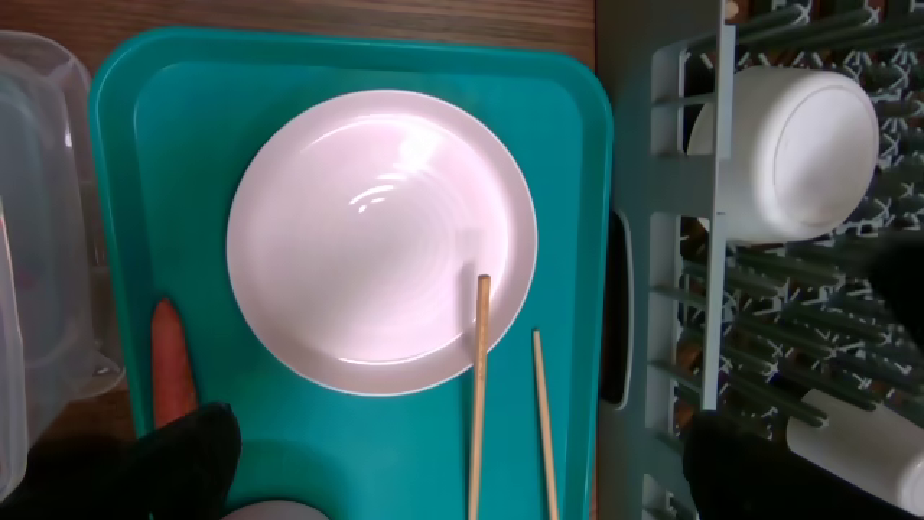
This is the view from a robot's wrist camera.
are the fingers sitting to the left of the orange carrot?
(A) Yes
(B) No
B
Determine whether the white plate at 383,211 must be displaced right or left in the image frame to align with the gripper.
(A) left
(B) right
B
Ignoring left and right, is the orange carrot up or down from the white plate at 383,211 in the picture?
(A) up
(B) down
B
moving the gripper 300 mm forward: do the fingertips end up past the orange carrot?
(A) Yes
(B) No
A
